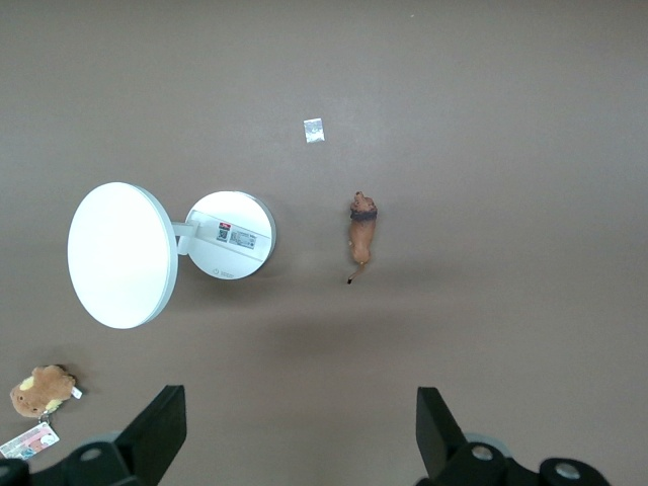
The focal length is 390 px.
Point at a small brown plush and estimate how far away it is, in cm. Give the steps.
Pixel: (42, 394)
Endpoints: (30, 377), (57, 407)
Span in the image = √((57 - 30)² + (407 - 377)²) = 40 px
Actual span ≈ 5.6 cm
Depth = focal length · actual span / span in the image = 390 · 5.6 / 40 = 54.6 cm
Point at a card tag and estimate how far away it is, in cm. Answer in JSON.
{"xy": [38, 437], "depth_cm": 58.4}
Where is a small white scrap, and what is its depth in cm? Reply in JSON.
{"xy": [314, 129], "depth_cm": 52.7}
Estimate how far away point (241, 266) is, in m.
0.518
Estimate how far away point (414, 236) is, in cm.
54.6
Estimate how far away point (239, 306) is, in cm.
56.2
